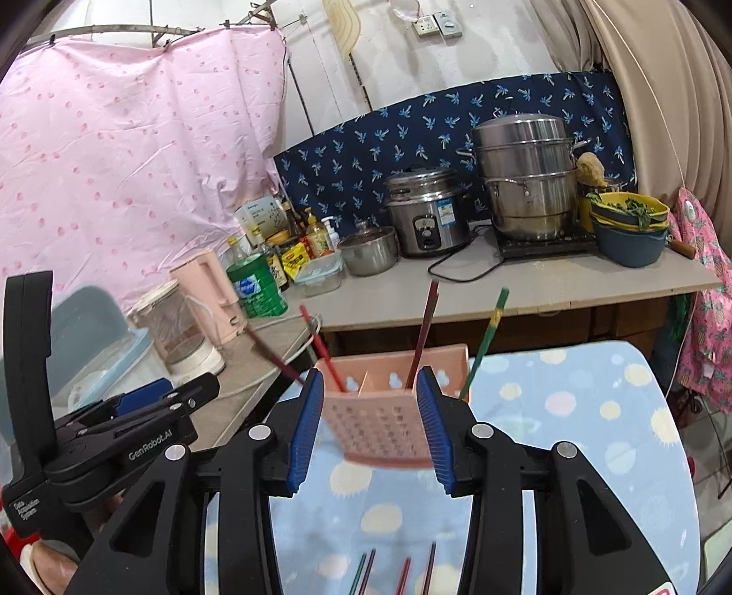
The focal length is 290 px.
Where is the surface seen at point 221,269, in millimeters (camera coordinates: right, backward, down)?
(-358, -658, -72)

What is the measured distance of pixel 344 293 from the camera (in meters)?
0.843

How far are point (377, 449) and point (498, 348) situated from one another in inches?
18.50

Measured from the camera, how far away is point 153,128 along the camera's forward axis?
0.620 metres

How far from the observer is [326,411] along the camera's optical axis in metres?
0.329

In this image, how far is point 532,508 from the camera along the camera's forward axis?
21.8 centimetres

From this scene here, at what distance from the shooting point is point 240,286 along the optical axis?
0.764 m

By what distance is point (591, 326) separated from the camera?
0.593m

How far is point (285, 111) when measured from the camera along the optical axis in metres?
1.128

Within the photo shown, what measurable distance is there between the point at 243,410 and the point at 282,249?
0.694 m

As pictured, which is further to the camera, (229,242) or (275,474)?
(229,242)

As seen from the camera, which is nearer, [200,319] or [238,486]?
[238,486]

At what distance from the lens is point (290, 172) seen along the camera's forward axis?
118.4cm

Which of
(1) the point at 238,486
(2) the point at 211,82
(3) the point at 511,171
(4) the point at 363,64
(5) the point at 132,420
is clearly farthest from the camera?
(4) the point at 363,64

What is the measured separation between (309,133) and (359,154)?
1.031ft

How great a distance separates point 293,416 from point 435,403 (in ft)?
0.157

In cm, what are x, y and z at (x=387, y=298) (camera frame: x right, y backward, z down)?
(5.3, -73.4, 0.3)

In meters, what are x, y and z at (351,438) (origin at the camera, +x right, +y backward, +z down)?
(-0.019, -0.343, 0.181)

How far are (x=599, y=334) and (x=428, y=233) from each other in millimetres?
582

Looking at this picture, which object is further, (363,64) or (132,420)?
(363,64)

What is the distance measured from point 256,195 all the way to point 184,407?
116.3 centimetres

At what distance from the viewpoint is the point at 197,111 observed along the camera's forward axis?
77.8cm

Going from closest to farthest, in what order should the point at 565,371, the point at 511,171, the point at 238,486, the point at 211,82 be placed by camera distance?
the point at 238,486, the point at 565,371, the point at 511,171, the point at 211,82
